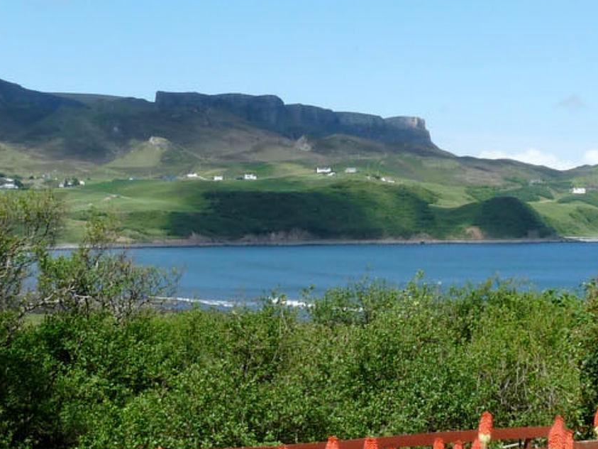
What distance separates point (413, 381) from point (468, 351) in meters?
5.25

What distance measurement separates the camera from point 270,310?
100 ft

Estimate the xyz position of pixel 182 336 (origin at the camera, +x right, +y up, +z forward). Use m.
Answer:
(-3.65, -3.55, 34.18)

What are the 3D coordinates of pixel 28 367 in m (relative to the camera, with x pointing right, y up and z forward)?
(-6.96, -3.72, 28.21)

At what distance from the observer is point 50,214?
45.5 metres

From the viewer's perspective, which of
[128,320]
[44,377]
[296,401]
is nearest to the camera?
[296,401]

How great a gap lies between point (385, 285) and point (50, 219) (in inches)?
628

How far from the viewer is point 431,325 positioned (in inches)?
1029

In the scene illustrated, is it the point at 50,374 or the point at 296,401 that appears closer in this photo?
the point at 296,401

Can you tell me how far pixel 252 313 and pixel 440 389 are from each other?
373 inches

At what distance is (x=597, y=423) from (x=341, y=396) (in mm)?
16594

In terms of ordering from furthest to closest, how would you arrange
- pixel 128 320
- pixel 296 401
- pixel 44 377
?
pixel 128 320
pixel 44 377
pixel 296 401

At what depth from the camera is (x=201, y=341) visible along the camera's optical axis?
32411 mm

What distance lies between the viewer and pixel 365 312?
34374 mm

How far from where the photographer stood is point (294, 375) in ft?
74.1

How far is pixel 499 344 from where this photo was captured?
2706 centimetres

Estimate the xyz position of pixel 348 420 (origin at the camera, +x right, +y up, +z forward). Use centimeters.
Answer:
(96, -376, 2040)

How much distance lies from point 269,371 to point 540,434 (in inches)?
513

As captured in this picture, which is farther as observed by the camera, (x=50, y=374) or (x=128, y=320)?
(x=128, y=320)

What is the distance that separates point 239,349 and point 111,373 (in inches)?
181

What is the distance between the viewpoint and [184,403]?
21777 millimetres

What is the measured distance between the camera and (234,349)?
2697 cm
